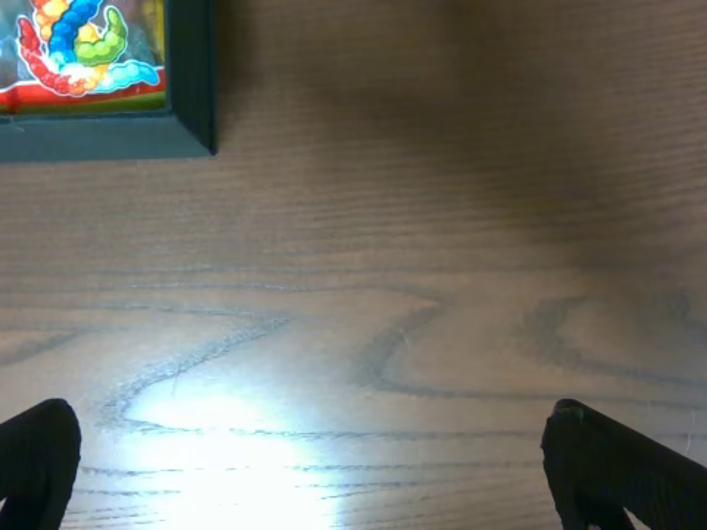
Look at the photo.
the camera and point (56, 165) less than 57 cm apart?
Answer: yes
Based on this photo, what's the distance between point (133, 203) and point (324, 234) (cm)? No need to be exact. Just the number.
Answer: 10
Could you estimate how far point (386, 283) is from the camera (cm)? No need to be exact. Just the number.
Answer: 26
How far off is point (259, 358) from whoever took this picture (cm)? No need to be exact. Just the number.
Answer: 25
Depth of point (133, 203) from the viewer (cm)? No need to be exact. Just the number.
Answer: 25
